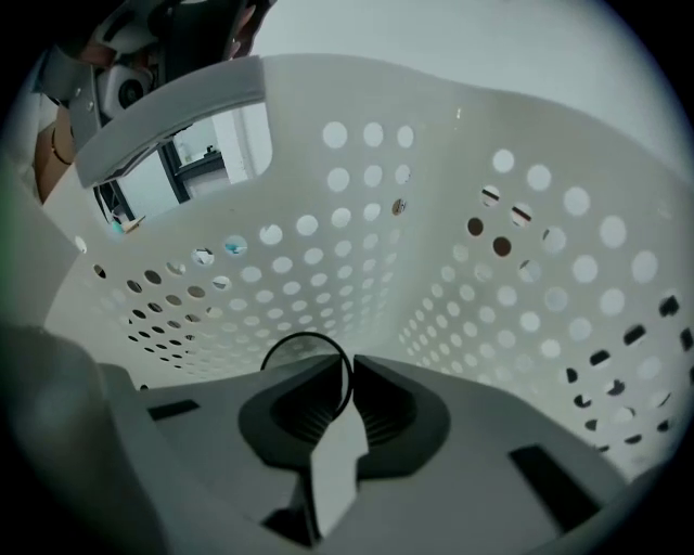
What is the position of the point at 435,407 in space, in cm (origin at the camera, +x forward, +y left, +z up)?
(4.7, -3.3, -5.0)

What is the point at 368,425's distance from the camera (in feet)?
0.28

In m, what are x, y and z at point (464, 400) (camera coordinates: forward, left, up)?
(0.046, -0.046, -0.050)

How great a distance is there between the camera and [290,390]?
6.0 cm

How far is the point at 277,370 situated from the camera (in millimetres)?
79

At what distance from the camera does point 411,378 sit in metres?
0.07

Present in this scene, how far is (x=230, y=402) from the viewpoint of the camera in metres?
0.04

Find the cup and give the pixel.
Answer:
[305, 351]

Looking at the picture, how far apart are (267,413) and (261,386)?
1.9cm

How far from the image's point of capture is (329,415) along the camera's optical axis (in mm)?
85

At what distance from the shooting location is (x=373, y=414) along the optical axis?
0.08 meters

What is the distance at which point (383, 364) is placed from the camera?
0.286 feet
